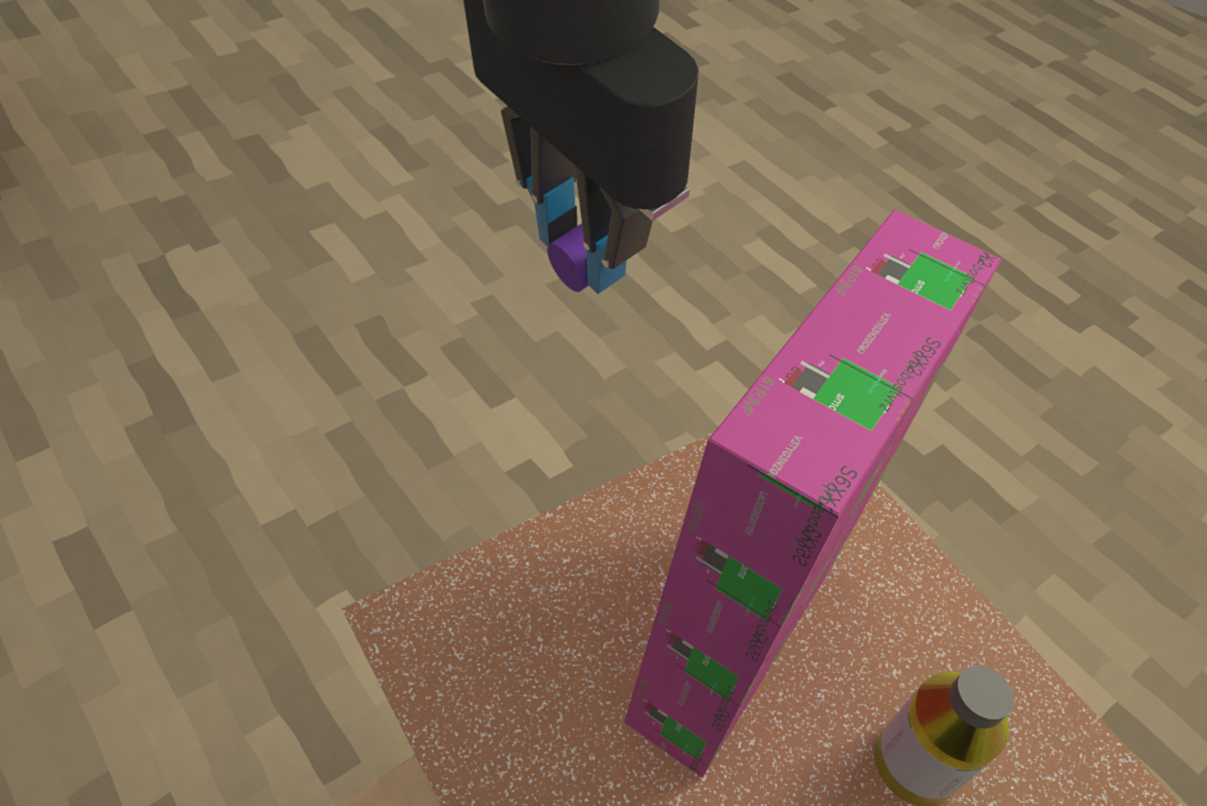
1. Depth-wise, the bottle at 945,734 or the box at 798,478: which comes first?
box
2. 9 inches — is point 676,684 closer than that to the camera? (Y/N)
N
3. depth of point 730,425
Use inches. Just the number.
14.7
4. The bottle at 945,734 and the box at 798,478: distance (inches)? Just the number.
9.6
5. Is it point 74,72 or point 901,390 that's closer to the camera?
point 901,390
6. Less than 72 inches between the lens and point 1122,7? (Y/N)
N
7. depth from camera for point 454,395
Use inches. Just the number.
61.9
